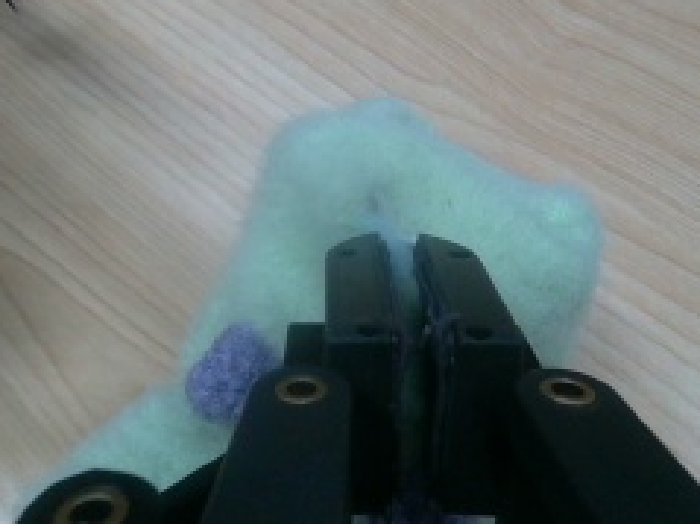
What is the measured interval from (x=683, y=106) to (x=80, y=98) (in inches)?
7.50

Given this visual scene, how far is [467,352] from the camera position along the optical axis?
0.074 metres

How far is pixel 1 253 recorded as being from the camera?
0.550 feet

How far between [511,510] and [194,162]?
142mm

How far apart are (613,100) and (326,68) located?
0.303 ft

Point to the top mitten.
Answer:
(417, 188)

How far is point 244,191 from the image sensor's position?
181mm

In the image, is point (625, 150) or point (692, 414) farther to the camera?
point (625, 150)

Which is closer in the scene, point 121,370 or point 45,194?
point 121,370

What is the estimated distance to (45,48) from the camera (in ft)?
0.674

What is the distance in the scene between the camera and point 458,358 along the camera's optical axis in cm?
7.4

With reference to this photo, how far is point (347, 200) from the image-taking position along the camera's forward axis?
0.313ft

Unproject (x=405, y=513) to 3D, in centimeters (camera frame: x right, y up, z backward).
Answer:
(0.7, -3.3, -8.3)

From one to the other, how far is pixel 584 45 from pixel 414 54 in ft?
0.192

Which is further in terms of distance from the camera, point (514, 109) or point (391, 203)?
point (514, 109)

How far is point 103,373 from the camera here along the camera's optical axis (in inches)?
6.02

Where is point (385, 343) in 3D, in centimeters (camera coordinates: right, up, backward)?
(0.4, -1.0, -7.4)

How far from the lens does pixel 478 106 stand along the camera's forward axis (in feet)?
0.660
